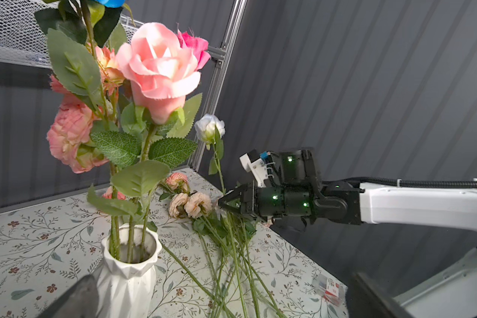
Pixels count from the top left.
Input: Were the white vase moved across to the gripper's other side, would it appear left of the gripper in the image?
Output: no
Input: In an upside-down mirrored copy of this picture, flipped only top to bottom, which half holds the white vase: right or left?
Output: left
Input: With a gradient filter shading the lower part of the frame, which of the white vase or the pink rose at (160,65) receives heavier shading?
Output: the white vase
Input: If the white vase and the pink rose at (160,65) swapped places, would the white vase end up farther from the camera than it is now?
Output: no
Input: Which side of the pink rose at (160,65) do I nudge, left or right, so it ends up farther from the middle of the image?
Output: right
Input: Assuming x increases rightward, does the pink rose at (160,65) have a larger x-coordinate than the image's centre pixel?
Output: no
